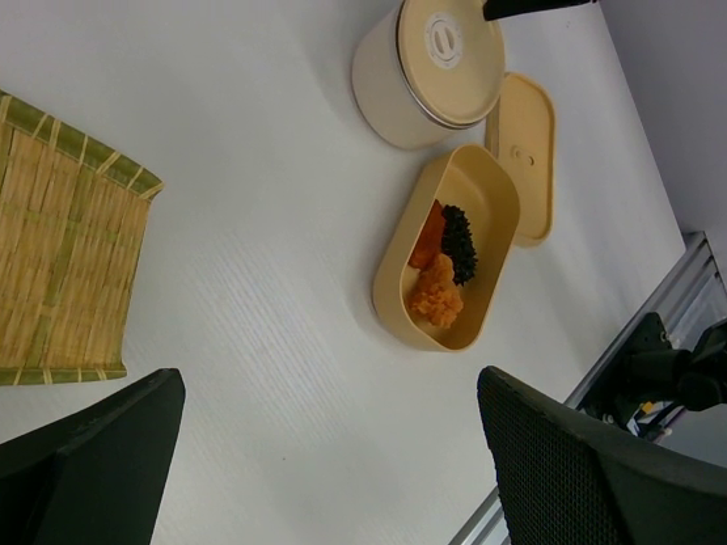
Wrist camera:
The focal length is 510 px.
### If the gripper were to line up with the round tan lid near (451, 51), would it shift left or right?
Right for the round tan lid near (451, 51).

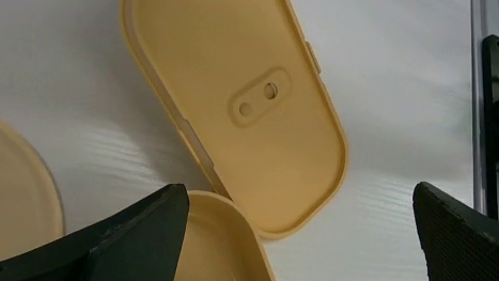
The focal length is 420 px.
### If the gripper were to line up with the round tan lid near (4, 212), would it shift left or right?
Left for the round tan lid near (4, 212).

